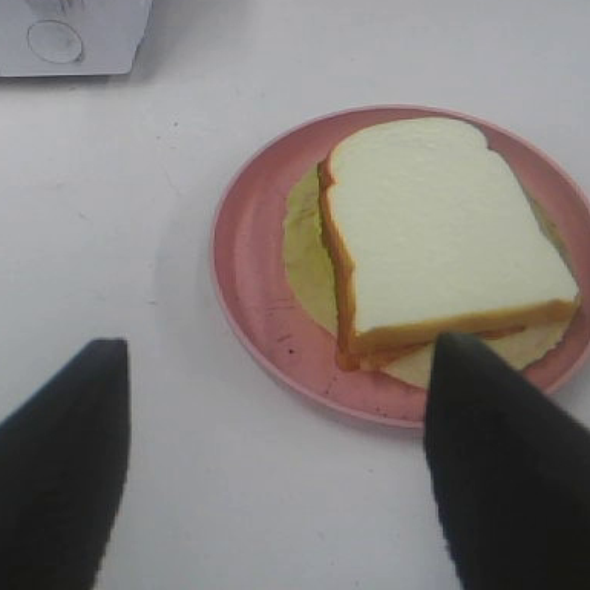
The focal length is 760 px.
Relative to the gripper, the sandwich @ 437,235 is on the right.
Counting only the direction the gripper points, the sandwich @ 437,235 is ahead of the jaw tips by 24.5 cm.
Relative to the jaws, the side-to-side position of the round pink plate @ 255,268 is 0.6 cm left.
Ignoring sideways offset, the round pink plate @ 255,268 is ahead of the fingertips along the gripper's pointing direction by 28.6 cm.
